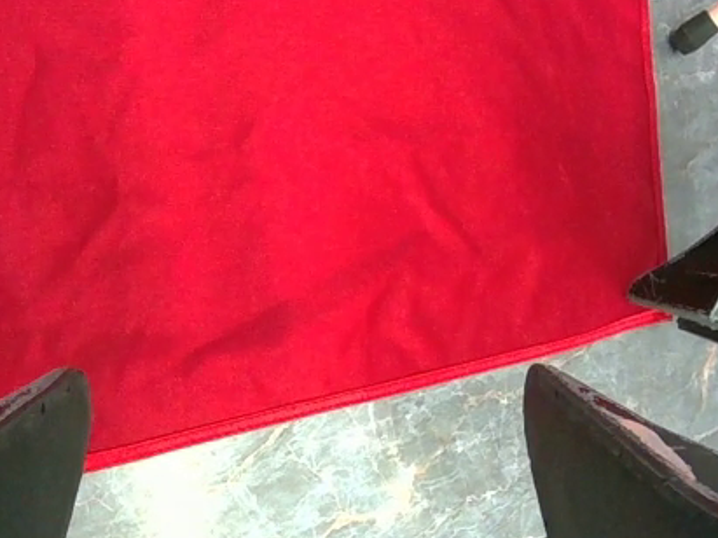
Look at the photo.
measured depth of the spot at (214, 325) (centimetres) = 34.0
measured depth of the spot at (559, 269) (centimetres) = 46.1
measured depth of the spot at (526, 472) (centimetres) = 44.8
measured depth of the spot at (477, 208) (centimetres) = 42.5
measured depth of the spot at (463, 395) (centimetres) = 42.0
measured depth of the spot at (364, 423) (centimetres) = 38.5
